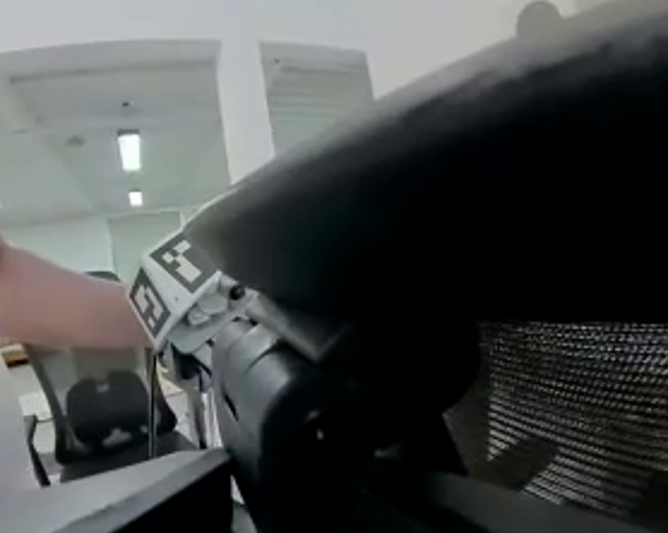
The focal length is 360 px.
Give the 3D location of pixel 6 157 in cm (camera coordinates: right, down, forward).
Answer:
(-318.1, -113.3, 263.3)

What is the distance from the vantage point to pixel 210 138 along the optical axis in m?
4.017

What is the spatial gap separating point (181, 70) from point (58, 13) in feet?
3.726

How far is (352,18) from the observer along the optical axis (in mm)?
2311

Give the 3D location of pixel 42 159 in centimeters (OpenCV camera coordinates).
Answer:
(-302.8, -117.6, 300.3)

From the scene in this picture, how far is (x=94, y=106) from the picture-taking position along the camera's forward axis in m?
2.599

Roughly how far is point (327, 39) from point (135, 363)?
2.272m

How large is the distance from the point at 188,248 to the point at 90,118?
11.490ft

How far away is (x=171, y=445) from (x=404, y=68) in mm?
2338

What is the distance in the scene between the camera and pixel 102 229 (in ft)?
17.697

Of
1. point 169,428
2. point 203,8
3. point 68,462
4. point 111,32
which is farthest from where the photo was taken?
point 203,8

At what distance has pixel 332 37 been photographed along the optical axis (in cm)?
224.1

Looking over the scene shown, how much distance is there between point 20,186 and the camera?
337.8cm

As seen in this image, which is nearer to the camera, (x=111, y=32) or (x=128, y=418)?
(x=128, y=418)

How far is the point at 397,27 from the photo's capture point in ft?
6.676

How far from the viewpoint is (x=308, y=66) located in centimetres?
243.8

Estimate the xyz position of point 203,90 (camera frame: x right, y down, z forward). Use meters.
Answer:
(-1.125, -1.593, 2.911)

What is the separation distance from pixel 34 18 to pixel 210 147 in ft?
9.661

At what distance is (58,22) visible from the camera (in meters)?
1.450

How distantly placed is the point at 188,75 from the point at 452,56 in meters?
2.045

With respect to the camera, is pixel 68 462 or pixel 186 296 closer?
pixel 186 296

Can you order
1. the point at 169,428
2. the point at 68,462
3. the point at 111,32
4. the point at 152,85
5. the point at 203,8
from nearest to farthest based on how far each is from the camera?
the point at 68,462 < the point at 169,428 < the point at 111,32 < the point at 203,8 < the point at 152,85
